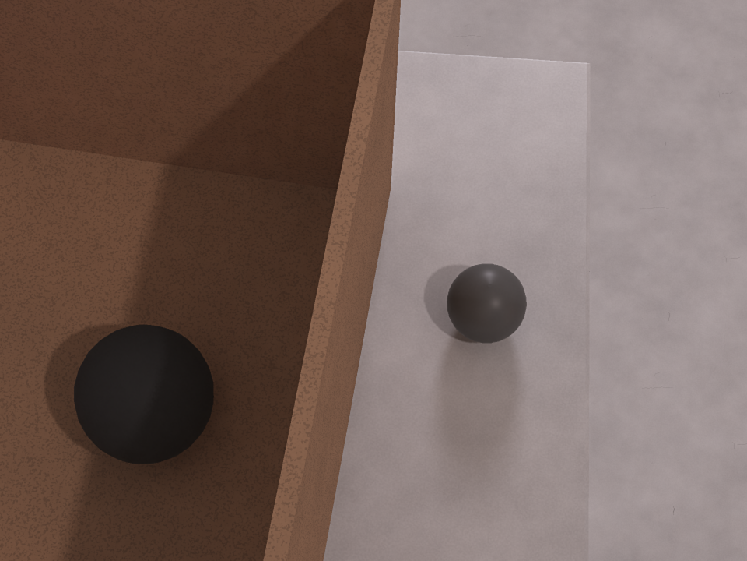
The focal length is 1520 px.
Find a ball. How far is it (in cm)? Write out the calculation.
Location: (486, 303)
Edges: (447, 303), (526, 303)
Size in pixels = 526 - 447 = 79 px
Real size ~ 3.4 cm
Distance from the camera = focal length * real size / size in pixels = 1520 * 3.4 / 79 = 65.4 cm
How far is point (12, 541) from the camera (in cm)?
62.3
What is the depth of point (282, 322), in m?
0.67
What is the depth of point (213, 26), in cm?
60.2
